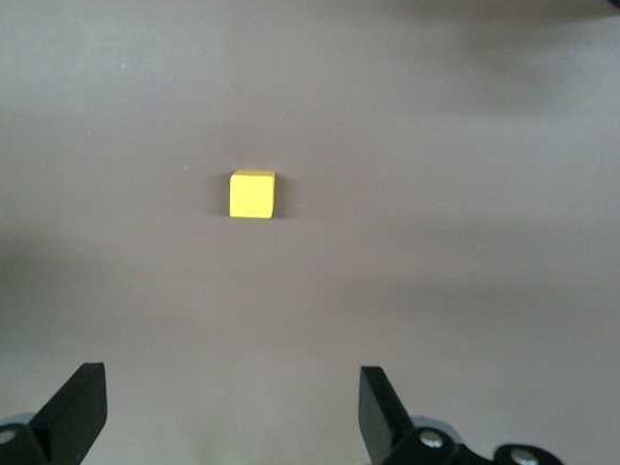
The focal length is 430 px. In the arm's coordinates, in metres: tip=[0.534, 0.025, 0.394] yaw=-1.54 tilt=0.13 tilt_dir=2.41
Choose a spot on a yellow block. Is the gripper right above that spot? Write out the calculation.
Yellow block: at (251, 187)
Spot straight below the gripper: (281, 201)
Error right in the picture ≈ -0.032 m
Error up in the picture ≈ 0.025 m
Picture right, in the arm's axes = (cos(yaw), sin(yaw)) = (cos(-1.54), sin(-1.54)) = (0.031, -1.000)
Picture up, in the arm's axes = (-sin(yaw), cos(yaw)) = (1.000, 0.031)
Move = error right × picture right + error up × picture up = -0.032 × (0.031, -1.000) + 0.025 × (1.000, 0.031) = (0.024, 0.033) m
Target = tip + move = (0.534, 0.025) + (0.024, 0.033) = (0.558, 0.058) m
Distance to move = √(0.024² + 0.033²) = 0.041 m
Lined up (within 0.02 m)? 0.041 ≥ 0.02, so no
